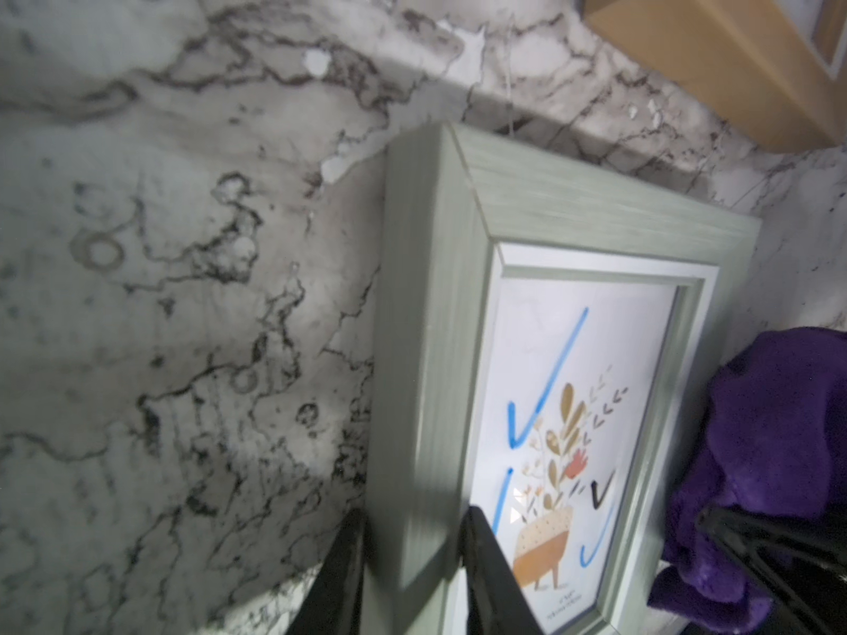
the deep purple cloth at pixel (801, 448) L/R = right
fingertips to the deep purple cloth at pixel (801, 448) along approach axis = 3.0 centimetres
